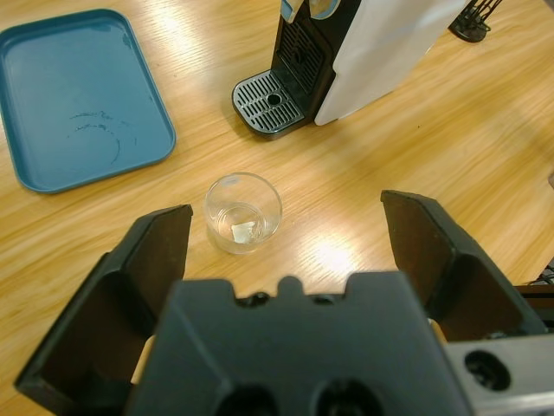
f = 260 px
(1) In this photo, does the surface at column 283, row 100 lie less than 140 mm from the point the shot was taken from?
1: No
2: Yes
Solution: 1
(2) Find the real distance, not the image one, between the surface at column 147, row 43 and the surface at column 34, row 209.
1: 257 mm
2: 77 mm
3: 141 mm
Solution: 1
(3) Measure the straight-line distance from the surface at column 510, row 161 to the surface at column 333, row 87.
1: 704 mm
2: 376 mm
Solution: 2
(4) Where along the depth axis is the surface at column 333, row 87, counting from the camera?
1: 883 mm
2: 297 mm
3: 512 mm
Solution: 2
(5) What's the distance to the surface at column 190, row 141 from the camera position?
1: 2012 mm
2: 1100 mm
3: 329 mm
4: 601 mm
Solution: 3
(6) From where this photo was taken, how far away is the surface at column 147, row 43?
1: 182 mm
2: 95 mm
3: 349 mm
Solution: 3
